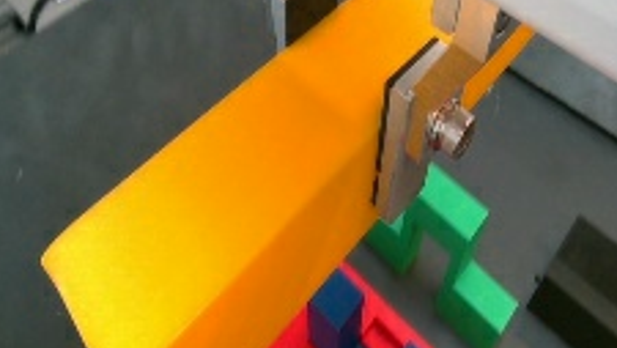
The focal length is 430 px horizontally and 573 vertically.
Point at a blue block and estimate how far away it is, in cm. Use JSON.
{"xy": [335, 313], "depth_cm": 30.6}
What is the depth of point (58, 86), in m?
0.37
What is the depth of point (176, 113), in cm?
42.9
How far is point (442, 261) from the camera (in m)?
0.45
